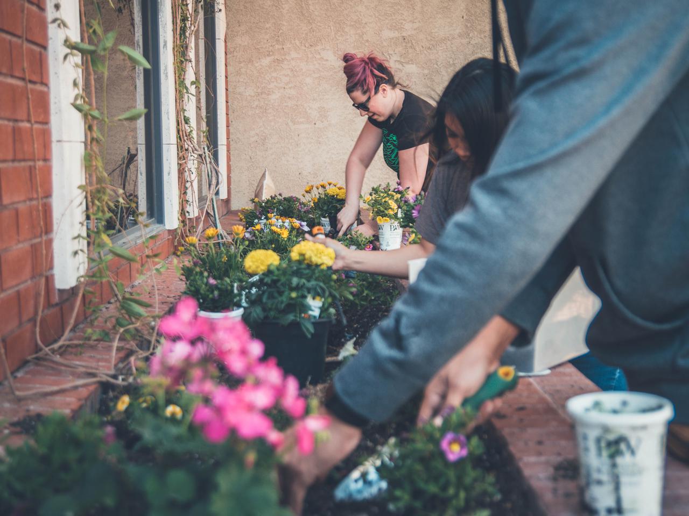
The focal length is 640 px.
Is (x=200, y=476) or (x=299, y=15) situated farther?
(x=299, y=15)

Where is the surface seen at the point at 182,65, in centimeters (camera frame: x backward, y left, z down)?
(-420, 106, -127)

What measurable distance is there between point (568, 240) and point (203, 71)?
196 inches

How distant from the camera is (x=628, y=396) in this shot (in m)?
1.20

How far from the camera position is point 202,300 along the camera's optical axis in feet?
7.87

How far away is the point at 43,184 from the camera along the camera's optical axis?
2.12 meters

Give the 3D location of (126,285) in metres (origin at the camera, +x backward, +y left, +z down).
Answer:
(-3.00, 1.02, 0.13)

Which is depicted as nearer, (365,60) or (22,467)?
(22,467)

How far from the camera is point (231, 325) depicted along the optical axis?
1.00 meters

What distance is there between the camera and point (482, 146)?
2.18 meters

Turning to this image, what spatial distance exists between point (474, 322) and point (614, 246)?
0.46 m

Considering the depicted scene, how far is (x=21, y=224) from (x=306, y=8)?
594 centimetres

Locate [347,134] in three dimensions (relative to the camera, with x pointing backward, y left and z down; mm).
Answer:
(-7430, -41, -1438)

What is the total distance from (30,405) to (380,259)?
1.40m

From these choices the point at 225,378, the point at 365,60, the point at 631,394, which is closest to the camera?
the point at 631,394

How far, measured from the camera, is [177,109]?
4.13 metres

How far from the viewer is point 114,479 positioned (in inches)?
38.8

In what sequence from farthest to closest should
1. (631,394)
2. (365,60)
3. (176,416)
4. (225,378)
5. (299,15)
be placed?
(299,15)
(365,60)
(225,378)
(176,416)
(631,394)

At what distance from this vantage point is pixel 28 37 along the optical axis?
1997 mm

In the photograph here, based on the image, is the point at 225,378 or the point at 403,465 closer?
the point at 403,465

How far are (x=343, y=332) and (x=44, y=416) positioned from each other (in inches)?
59.0

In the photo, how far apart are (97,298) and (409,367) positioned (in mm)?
1929

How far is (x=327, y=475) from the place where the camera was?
4.96 feet
